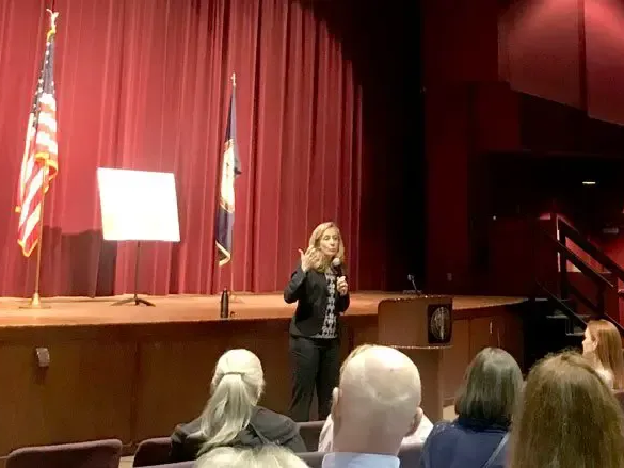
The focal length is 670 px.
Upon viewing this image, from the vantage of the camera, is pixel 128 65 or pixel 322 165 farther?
pixel 322 165

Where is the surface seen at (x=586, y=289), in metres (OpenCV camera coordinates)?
(3.52, 0.71, 8.58)

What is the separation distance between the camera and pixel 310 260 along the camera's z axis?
162 inches

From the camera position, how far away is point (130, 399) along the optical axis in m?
4.09

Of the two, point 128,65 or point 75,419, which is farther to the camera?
point 128,65

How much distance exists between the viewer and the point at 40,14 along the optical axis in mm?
6065

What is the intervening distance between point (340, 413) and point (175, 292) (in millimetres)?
5814

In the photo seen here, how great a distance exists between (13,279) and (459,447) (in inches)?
194

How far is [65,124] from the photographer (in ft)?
20.6

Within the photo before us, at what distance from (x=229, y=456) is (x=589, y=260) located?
10.8 metres

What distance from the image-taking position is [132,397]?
4.10 metres

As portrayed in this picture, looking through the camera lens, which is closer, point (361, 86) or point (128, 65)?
point (128, 65)

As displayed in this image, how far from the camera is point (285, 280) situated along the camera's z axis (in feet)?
27.1

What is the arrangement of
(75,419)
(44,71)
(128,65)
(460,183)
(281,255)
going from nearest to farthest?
(75,419) < (44,71) < (128,65) < (281,255) < (460,183)

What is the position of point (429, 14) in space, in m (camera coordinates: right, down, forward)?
(1.74, -3.26, 9.95)

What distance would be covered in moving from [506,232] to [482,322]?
2.63 meters

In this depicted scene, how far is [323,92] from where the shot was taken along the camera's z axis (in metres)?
8.81

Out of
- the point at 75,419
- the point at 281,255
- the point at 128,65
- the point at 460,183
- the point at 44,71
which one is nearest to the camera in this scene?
the point at 75,419

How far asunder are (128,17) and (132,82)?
2.14ft

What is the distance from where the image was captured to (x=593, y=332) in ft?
11.3

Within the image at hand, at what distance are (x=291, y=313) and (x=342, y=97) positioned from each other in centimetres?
482

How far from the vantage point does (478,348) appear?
655 centimetres

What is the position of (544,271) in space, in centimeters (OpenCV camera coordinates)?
(285, 46, 821)
